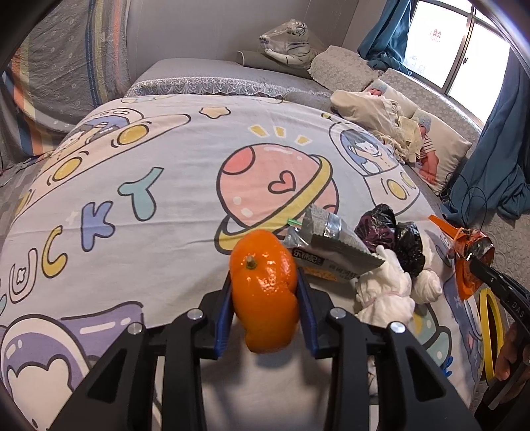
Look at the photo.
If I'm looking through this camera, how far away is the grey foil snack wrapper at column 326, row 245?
About 14.0 cm
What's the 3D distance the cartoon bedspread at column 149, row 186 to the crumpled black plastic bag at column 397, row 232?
About 24.3 cm
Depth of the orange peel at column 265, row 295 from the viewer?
About 8.9 cm
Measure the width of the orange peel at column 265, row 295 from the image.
About 3.2 cm
